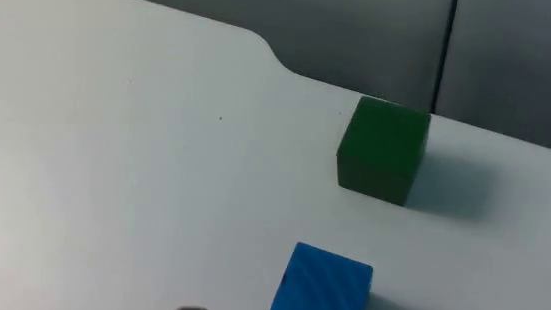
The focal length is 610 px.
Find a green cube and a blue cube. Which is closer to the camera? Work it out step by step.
Green cube: pixel (381, 148), depth: about 41.0 cm
Blue cube: pixel (321, 297), depth: about 36.3 cm
Compare the depths: 36.3 < 41.0
Answer: blue cube
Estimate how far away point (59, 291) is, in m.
0.453
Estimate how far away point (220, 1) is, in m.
0.609
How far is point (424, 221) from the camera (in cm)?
43.1
